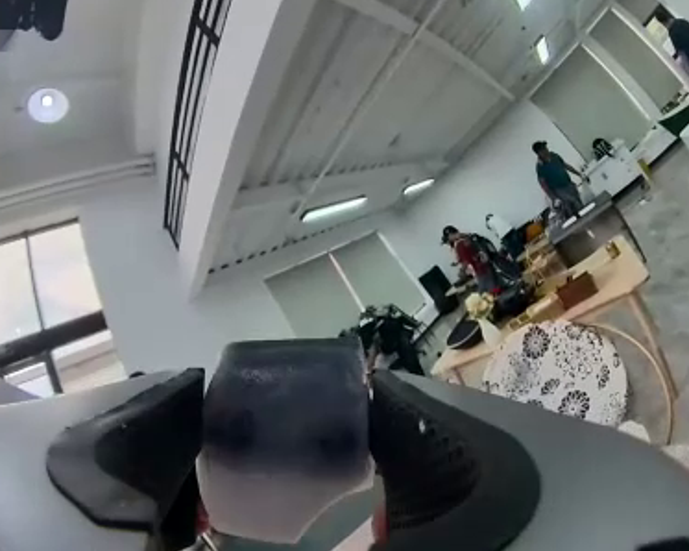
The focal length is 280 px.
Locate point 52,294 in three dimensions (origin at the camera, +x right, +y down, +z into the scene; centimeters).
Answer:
(-391.6, 42.2, 254.6)

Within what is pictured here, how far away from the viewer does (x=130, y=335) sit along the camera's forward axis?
114.72 inches

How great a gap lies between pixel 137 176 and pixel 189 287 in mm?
2245

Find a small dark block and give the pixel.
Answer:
(285, 442)

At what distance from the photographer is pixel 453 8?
1758 mm

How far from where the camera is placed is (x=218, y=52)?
1.24 metres

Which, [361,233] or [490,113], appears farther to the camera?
[361,233]

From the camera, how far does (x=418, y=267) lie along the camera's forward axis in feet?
21.57

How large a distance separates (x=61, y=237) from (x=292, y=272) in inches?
152.11

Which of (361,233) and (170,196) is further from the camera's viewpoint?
(361,233)

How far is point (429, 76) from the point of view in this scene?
8.368 ft

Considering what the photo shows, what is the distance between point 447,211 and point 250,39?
18.936 ft

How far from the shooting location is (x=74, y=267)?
2.84m

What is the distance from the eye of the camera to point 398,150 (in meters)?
3.86

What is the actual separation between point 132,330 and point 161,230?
5.165 feet

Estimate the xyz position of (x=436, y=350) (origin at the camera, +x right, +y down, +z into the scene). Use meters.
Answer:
(1.625, 1.309, 4.930)

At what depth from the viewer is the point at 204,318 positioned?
356.0 cm

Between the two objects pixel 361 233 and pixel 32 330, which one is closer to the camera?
pixel 32 330
